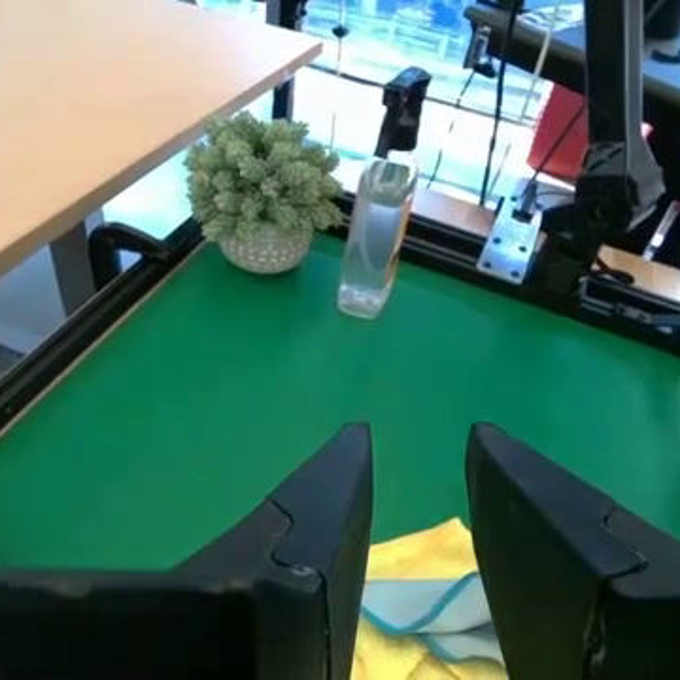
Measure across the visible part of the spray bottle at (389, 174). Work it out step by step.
Physical span ≈ 22.3 cm
Edges: (357, 316), (414, 69)
Span in the image = sqrt((414 - 357)^2 + (316 - 69)^2) = 253 px
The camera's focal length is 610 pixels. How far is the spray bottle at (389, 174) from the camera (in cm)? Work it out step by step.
Depth = focal length * physical span / span in the image = 610 * 22.3 / 253 = 53.8 cm
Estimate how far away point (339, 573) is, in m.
0.067
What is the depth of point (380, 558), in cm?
40.8
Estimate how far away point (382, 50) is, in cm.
284.8
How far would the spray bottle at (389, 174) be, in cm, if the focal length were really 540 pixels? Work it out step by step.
Depth = focal length * physical span / span in the image = 540 * 22.3 / 253 = 47.6 cm
